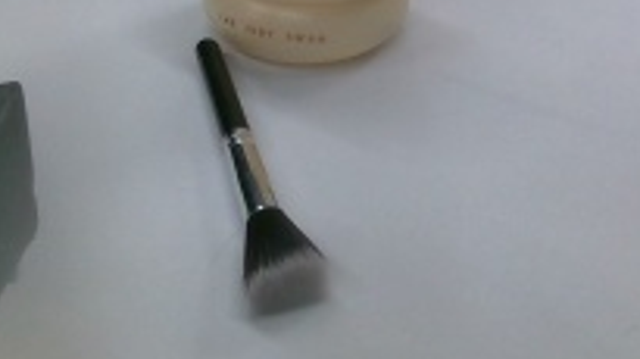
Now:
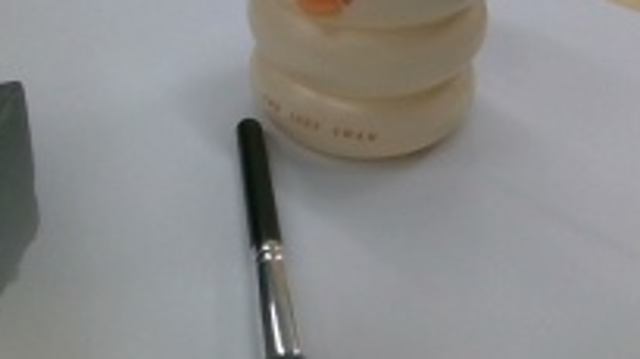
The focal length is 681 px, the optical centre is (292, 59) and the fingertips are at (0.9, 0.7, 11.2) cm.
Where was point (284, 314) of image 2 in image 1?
[260, 181]
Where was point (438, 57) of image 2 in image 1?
out of view
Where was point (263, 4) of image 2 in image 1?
out of view
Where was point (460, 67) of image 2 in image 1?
out of view
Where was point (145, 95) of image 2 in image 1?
[104, 33]
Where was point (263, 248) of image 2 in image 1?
[233, 135]
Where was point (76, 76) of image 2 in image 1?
[33, 24]
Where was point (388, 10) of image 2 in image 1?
out of view
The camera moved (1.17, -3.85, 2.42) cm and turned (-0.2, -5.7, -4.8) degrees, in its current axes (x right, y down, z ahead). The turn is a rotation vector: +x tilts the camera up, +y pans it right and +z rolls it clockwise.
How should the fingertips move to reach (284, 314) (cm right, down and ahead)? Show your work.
Same point in image 1: (260, 181)
Lens distortion: small
Corrected for the turn = (260, 181) rotated by (0.2, 5.7, 4.8) degrees = (318, 178)
Parallax in y = 178 - 314 = -136 px
Pixels from centre = 178 - 59 = 119 px
Depth = (focal length * move down - pixels from centre * move ahead) / parallax = (681 * (-3.85) - 119 * 2.42) / (-136) = (-2621.85 - 287.98) / (-136) = -2909.83 / (-136) = 21.4 cm
Right of the camera = (x - centre x) * depth / focal length = (284 - 292) * 21.4 / 681 = -0.3 cm
Down from the camera = (y - centre y) * depth / focal length = (314 - 59) * 21.4 / 681 = 8.0 cm
From the fingertips = (right, down, depth) - fingertips = (-0.3, 8.0, 21.4) - (0.9, 0.7, 11.2) = (-1.2, 7.3, 10.2) cm
Between the fingers? no
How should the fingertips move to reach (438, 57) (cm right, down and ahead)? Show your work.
Same point in image 1: out of view, so can't triangulate
Estimated depth: about 26.2 cm
Right of the camera = (x - centre x) * depth / focal length = (438 - 292) * 26.2 / 681 = 5.6 cm
Down from the camera = (y - centre y) * depth / focal length = (57 - 59) * 26.2 / 681 = -0.1 cm
From the fingertips = (right, down, depth) - fingertips = (5.6, -0.1, 26.2) - (0.9, 0.7, 11.2) = (4.7, -0.8, 15.0) cm
Between the fingers? no
